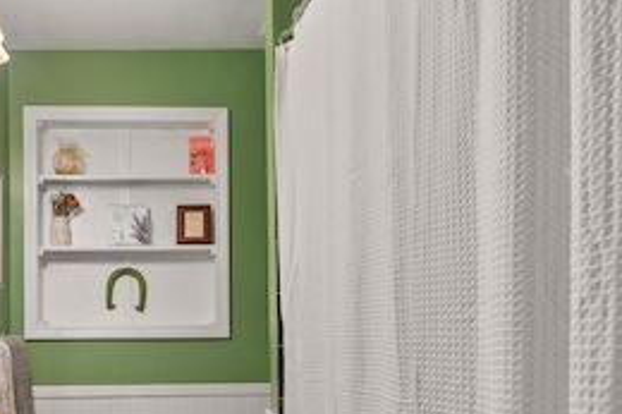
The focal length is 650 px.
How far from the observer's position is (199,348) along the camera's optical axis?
2.86 m

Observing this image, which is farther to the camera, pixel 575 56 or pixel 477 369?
pixel 477 369

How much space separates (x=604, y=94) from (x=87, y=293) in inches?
104

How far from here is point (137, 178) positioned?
2.88 metres

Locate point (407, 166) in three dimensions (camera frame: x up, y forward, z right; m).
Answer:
(0.05, 0.93, 0.12)

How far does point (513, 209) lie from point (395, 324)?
0.38m

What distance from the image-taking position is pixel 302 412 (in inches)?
61.2

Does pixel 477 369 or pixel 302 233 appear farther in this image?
pixel 302 233

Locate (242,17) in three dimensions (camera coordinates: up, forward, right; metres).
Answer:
(0.76, 2.80, -0.31)

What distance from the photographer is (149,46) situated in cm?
298

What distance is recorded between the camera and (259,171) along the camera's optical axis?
10.0ft

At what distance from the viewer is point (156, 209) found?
296cm

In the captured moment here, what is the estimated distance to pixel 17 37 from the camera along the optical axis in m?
2.73

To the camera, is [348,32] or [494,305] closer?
[494,305]

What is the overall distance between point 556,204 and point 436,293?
9.7 inches

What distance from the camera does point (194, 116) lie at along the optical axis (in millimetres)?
3005

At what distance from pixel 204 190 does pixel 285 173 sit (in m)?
1.28

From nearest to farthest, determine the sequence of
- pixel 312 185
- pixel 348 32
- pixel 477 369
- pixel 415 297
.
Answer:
pixel 477 369, pixel 415 297, pixel 348 32, pixel 312 185

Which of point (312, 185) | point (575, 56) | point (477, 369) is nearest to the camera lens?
point (575, 56)

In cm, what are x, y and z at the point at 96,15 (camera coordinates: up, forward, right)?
(77, 263, -88)

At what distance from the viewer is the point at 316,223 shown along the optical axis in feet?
4.69

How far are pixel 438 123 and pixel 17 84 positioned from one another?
2.51m

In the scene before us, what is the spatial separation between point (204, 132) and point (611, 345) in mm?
2665
